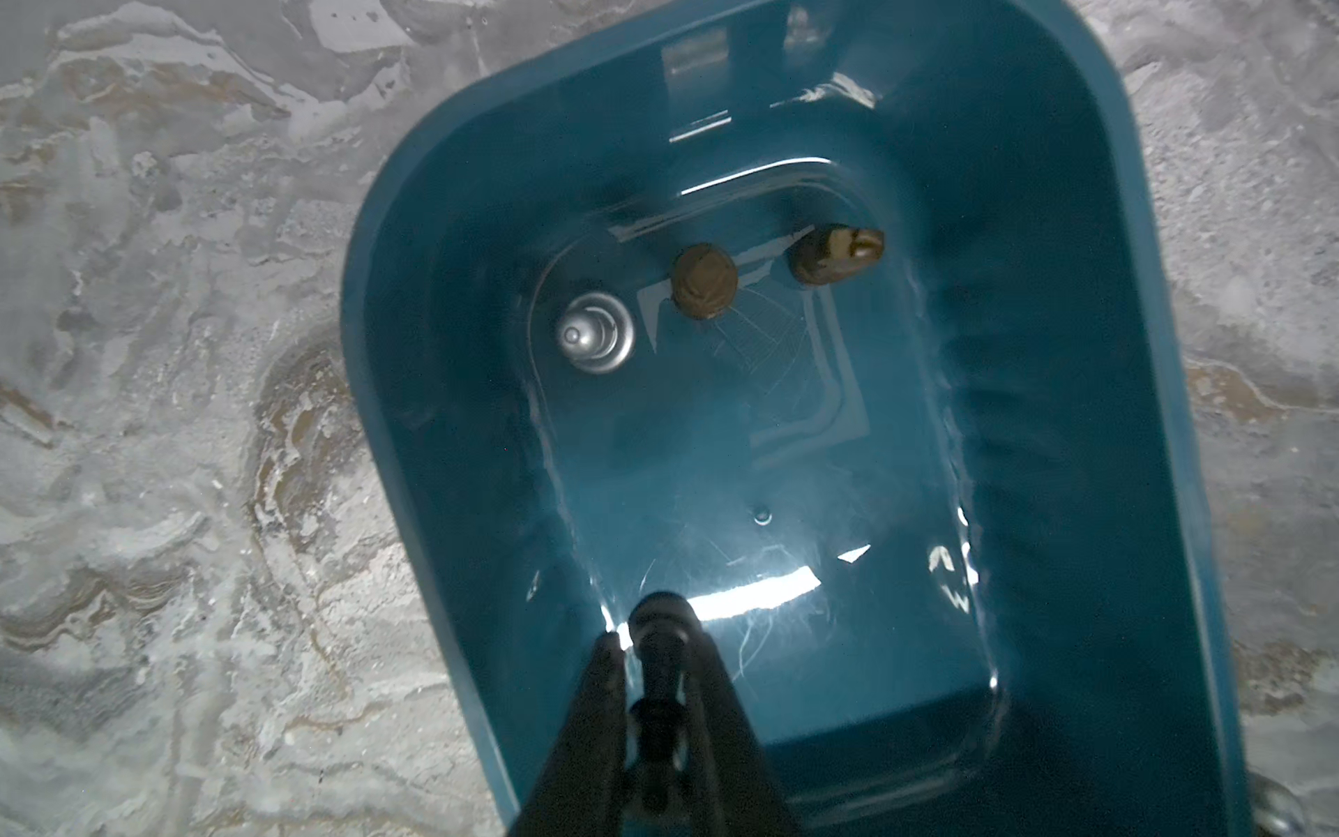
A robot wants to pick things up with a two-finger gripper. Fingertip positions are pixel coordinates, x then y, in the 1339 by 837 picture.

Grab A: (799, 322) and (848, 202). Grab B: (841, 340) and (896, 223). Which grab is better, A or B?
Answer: A

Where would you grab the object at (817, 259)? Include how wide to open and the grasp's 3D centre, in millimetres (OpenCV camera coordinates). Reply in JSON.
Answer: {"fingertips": [[794, 316], [847, 205]], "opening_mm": 34, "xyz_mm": [49, -39, 144]}

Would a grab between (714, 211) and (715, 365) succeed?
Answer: Yes

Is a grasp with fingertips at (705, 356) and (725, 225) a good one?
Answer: Yes

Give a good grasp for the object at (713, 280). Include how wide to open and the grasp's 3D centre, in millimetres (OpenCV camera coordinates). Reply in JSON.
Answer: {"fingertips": [[638, 269], [763, 310]], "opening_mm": 38, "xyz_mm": [12, -29, 137]}

